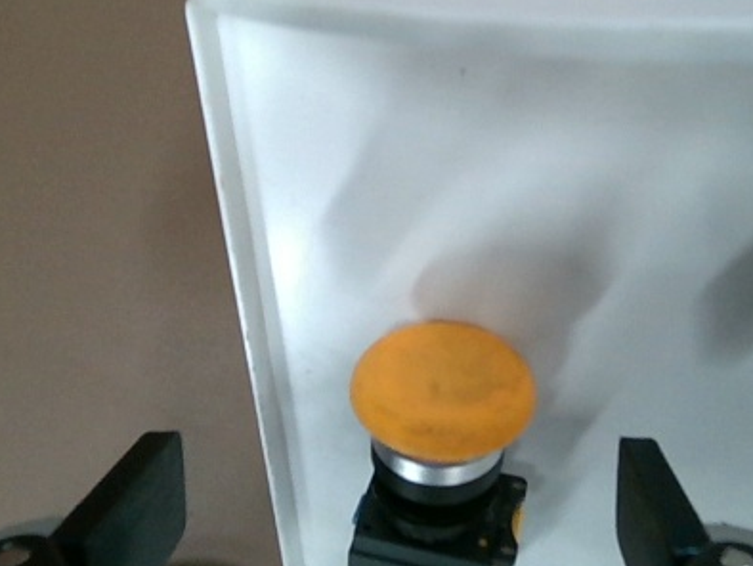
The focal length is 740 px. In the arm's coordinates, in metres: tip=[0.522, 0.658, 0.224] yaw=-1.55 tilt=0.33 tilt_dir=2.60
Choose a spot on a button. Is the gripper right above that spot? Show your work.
Button: pixel (442, 387)
Spot straight below the gripper: (409, 449)
Error right in the picture ≈ 0.005 m
Error up in the picture ≈ 0.010 m
Picture right, in the arm's axes = (cos(yaw), sin(yaw)) = (cos(-1.55), sin(-1.55)) = (0.021, -1.000)
Picture up, in the arm's axes = (-sin(yaw), cos(yaw)) = (1.000, 0.021)
Move = error right × picture right + error up × picture up = 0.005 × (0.021, -1.000) + 0.010 × (1.000, 0.021) = (0.010, -0.005) m
Target = tip + move = (0.522, 0.658) + (0.010, -0.005) = (0.532, 0.653) m
Distance to move = √(0.010² + (-0.005)²) = 0.011 m
Lined up (within 0.02 m)? 0.011 < 0.02, so yes
